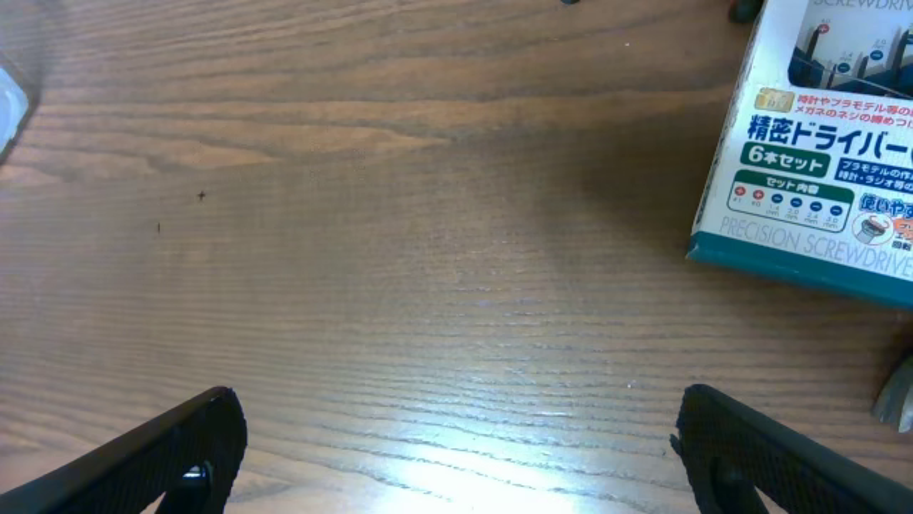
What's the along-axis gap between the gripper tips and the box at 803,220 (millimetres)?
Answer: 90 mm
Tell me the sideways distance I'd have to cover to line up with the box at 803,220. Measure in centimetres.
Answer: right by 13.0 cm
